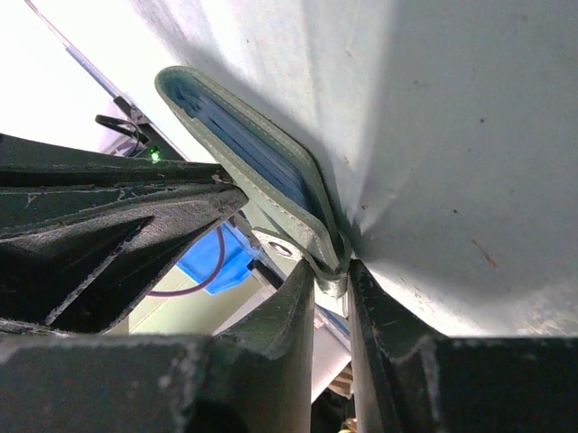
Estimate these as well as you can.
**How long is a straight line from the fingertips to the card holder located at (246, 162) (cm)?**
~5.4 centimetres

